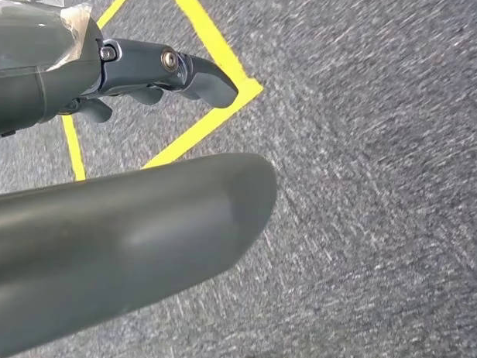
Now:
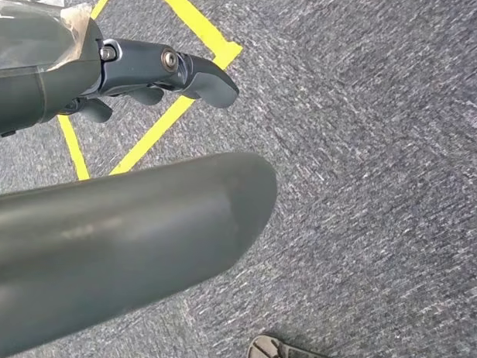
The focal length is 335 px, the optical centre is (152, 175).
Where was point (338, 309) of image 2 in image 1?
out of view
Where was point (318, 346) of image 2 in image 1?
out of view
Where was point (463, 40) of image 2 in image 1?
out of view
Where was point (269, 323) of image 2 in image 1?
out of view
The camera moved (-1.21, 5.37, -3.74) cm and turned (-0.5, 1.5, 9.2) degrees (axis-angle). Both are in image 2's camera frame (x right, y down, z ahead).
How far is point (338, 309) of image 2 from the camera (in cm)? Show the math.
Match in image 1: out of view, so can't triangulate
Estimated depth ≈ 39.3 cm
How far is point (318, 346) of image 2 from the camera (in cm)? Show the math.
Match in image 1: out of view, so can't triangulate
Estimated depth ≈ 39.7 cm
